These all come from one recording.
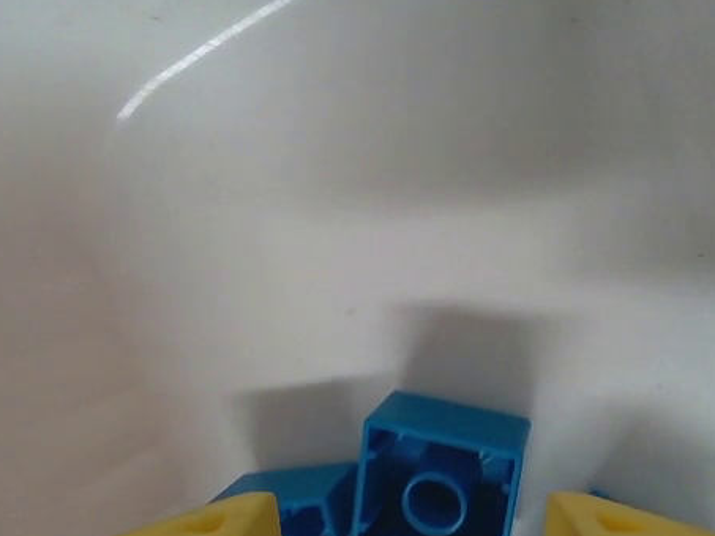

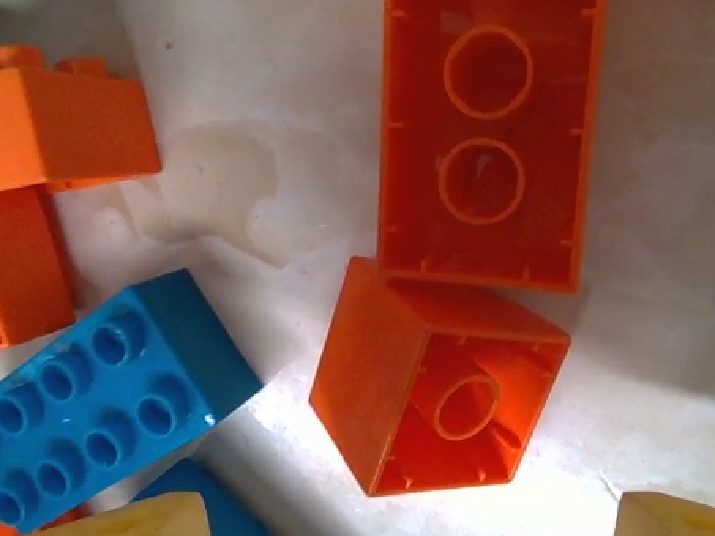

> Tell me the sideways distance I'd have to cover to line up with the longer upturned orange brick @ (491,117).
The lateral offset of the longer upturned orange brick @ (491,117) from the gripper fingertips is 1.2 centimeters to the right.
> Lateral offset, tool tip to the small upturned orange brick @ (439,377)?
The sideways correction needed to align the end effector with the small upturned orange brick @ (439,377) is 0.5 centimeters to the right.
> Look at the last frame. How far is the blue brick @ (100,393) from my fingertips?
The distance from the fingertips to the blue brick @ (100,393) is 7.2 centimeters.
